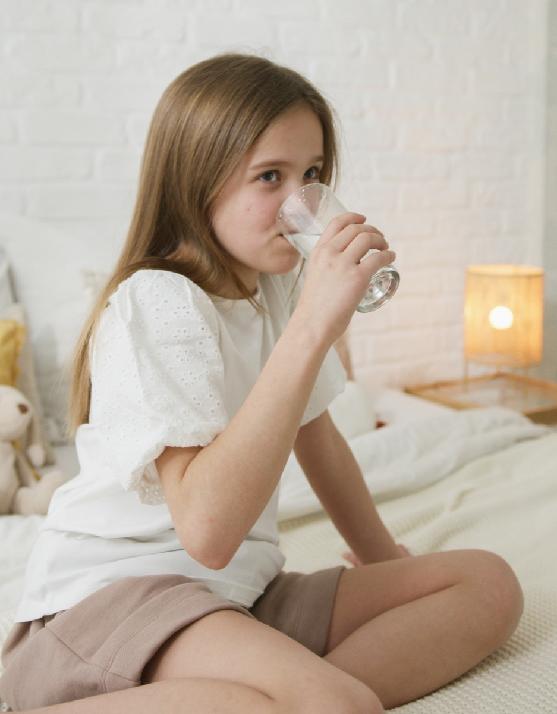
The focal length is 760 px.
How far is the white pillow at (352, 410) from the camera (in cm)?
171.2
